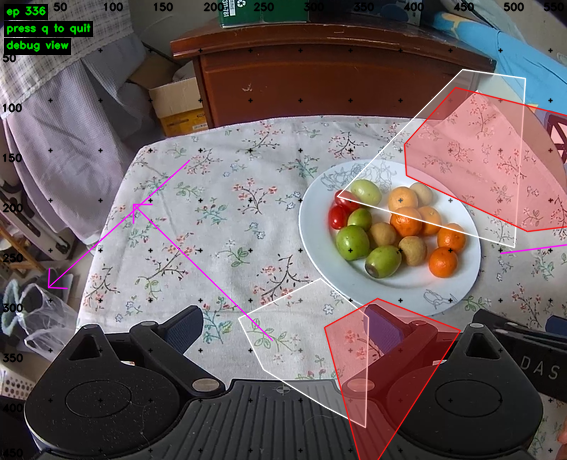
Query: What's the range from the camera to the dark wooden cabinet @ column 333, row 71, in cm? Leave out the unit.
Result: 31.2
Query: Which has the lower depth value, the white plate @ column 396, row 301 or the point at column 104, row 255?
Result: white plate @ column 396, row 301
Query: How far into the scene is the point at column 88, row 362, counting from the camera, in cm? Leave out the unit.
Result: 5.8
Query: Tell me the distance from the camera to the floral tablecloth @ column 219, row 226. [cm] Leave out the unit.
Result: 28.2
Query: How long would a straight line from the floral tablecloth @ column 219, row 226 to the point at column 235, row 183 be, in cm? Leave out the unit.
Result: 6.9
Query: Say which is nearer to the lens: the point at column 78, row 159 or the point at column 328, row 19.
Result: point at column 328, row 19
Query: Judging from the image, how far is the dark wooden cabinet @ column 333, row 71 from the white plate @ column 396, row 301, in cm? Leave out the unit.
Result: 31.3
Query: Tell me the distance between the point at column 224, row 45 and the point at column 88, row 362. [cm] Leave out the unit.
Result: 35.7
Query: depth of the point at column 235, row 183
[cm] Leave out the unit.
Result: 32.0
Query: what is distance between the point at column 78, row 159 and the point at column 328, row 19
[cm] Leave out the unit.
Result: 53.3
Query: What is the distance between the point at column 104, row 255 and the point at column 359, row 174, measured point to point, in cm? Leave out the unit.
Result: 32.2
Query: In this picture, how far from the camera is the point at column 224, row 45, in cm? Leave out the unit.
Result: 26.3
